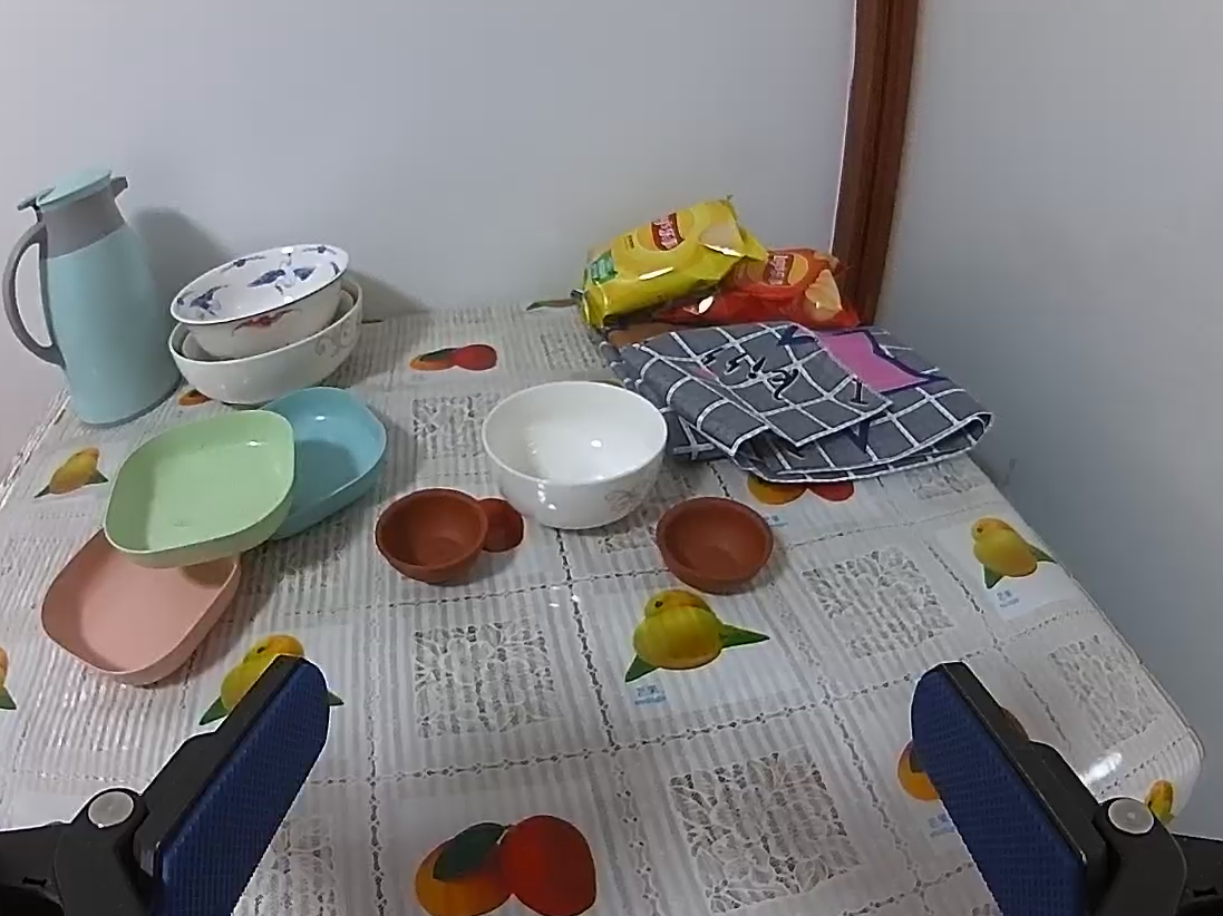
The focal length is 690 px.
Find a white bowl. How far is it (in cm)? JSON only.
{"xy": [573, 450], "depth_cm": 49.4}
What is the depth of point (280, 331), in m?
0.522
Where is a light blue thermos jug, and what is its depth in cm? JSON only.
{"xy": [103, 300], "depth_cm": 48.5}
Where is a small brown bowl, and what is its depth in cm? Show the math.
Position in the image: (430, 532)
Opposite edges: (378, 520), (483, 546)
Size in pixels = √((483 - 378)² + (546 - 520)²) = 108 px
True size ≈ 6.9 cm
Distance = focal length · true size / size in pixels = 690 · 6.9 / 108 = 44.1 cm
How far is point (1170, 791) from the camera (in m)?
0.275
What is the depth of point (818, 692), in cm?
35.4
